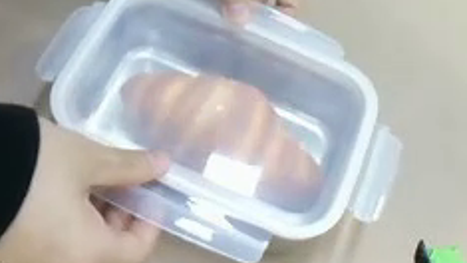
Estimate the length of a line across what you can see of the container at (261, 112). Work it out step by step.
Real size ≈ 24.3 cm
Opposite edges: (55, 37), (384, 202)
Size in the image = sqrt((384 - 55)^2 + (202 - 37)^2) = 368 px
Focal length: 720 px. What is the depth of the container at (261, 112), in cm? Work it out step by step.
Distance from the camera = focal length * real size / size in the image = 720 * 24.3 / 368 = 47.5 cm
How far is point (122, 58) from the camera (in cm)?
48.8
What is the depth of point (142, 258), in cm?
40.0
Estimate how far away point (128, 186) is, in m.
0.39
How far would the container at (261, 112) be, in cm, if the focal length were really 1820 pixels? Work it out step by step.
Distance from the camera = focal length * real size / size in the image = 1820 * 24.3 / 368 = 120.2 cm
